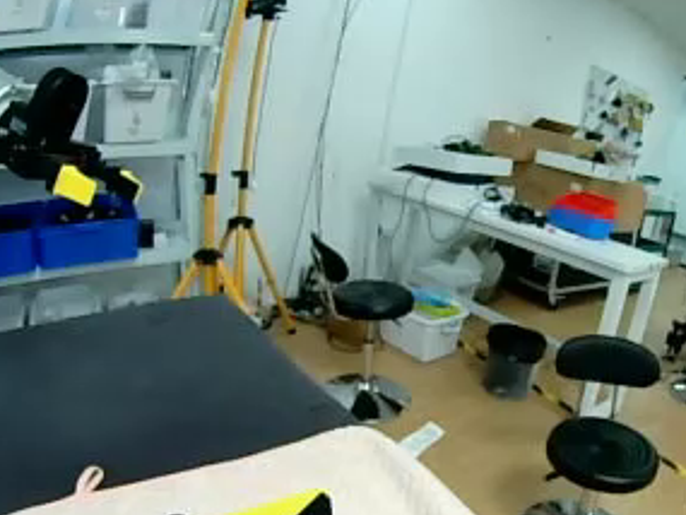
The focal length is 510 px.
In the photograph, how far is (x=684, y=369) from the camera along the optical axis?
2059 mm

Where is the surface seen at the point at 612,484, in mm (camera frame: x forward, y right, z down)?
(951, 593, 522)

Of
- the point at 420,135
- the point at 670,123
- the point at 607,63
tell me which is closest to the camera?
the point at 420,135

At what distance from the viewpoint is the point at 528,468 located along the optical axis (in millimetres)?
1430

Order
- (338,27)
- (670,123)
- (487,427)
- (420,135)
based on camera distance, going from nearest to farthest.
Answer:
(487,427), (338,27), (420,135), (670,123)

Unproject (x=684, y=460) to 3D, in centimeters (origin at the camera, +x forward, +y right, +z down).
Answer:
(140.3, 119.2, 72.9)

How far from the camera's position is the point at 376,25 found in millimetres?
2457

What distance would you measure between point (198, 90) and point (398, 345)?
1462 millimetres

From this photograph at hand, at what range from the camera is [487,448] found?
60.80 inches

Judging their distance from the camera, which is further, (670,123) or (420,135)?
(670,123)

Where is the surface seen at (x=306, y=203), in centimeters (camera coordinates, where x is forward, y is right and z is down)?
(258.2, -19.1, -27.3)

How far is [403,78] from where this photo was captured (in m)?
2.623

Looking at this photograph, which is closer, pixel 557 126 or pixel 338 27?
pixel 338 27

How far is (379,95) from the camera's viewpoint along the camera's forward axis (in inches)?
102.13

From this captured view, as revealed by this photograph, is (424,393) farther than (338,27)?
No

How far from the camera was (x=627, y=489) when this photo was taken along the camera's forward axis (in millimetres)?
943

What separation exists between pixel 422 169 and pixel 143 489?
2417mm

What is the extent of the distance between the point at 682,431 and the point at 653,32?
350.1 cm

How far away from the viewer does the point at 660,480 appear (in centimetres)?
133.0

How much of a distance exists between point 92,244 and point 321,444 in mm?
1671

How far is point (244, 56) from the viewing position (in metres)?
2.110

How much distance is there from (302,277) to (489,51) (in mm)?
1707

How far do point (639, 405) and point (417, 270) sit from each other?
132.2 centimetres
